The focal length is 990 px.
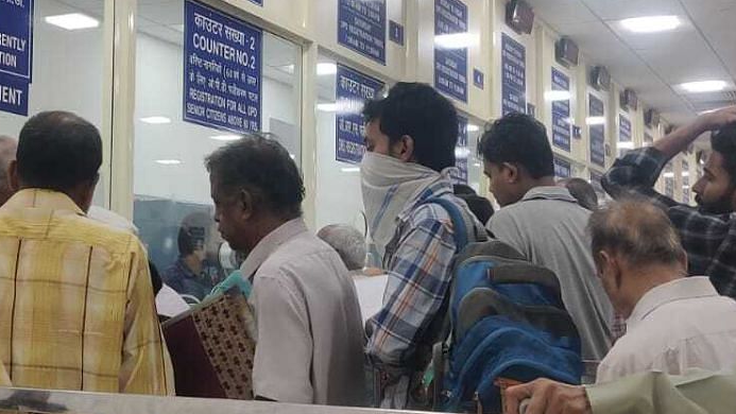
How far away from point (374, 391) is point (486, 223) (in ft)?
1.81

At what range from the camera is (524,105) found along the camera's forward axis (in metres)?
7.80

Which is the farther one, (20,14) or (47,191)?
(20,14)

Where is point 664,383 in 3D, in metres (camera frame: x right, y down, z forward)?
(0.39, 0.23, 1.34)

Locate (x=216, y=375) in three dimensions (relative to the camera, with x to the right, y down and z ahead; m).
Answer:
(-0.29, 0.33, 1.91)

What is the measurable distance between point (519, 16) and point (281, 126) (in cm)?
348

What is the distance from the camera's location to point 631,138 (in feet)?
36.9

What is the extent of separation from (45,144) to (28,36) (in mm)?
1194

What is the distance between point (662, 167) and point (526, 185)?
0.48 m

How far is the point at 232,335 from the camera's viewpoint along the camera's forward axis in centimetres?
190

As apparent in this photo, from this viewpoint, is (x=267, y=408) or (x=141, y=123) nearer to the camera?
(x=267, y=408)

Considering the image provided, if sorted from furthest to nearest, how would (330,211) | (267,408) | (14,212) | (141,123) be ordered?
(330,211) > (141,123) > (14,212) > (267,408)

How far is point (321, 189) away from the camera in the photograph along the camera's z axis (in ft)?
16.3

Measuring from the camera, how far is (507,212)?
2589 millimetres

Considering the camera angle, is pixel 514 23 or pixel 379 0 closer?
pixel 379 0

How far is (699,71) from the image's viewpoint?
393 inches

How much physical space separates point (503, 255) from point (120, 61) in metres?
1.88

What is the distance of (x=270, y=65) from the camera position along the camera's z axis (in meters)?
4.40

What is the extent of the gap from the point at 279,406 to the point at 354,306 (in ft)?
2.06

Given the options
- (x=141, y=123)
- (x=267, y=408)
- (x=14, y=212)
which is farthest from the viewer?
(x=141, y=123)

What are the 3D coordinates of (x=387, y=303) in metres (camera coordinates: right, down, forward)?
(0.04, 0.20, 2.12)

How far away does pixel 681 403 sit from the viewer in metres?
1.32

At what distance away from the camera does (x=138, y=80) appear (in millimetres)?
3596
